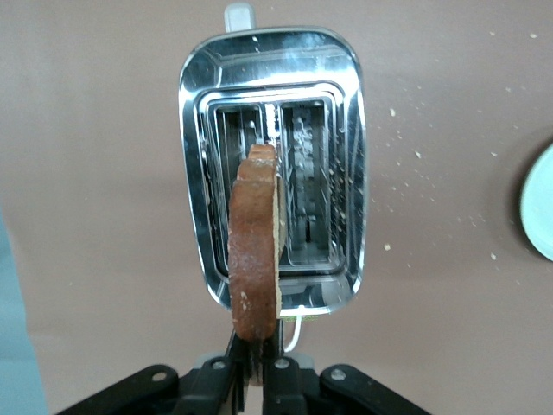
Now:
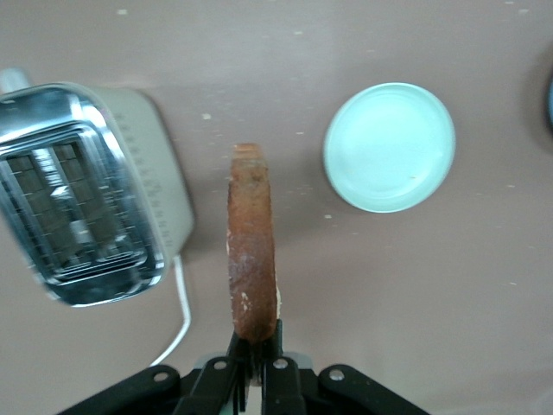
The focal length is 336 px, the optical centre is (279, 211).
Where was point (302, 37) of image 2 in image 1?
[536, 41]
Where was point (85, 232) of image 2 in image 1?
[281, 223]
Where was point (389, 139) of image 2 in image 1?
out of view
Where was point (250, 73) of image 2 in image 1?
[459, 72]
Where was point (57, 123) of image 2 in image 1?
[303, 78]
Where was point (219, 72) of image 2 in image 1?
[423, 64]
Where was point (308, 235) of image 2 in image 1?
[462, 273]
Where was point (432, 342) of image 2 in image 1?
out of view
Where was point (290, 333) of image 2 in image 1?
[404, 380]
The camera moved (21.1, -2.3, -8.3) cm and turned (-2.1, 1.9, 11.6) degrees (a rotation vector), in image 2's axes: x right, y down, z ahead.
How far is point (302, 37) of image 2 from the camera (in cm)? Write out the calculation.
Same point in image 1: (536, 41)
Lens distortion: small
Corrected for the turn = (536, 41) rotated by (2.1, -1.9, -11.6) degrees = (484, -18)
Shift in x = 484 − 302 = 182 px
Pixels from centre = 484 − 279 = 205 px
Depth = (focal length × move right − pixels from centre × move ahead) / shift = (336 × 21.1 − 205 × (-8.3)) / 182 = (7089.6 − (-1701.5)) / 182 = 8791.1 / 182 = 48.3 cm
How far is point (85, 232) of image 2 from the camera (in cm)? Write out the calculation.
Same point in image 1: (281, 223)
Lens distortion: small
Corrected for the turn = (281, 223) rotated by (2.1, -1.9, -11.6) degrees = (271, 211)
Shift in x = 271 − 85 = 186 px
Pixels from centre = 271 − 279 = -8 px
Depth = (focal length × move right − pixels from centre × move ahead) / shift = (336 × 21.1 − (-8) × (-8.3)) / 186 = (7089.6 − 66.4) / 186 = 7023.2 / 186 = 37.8 cm
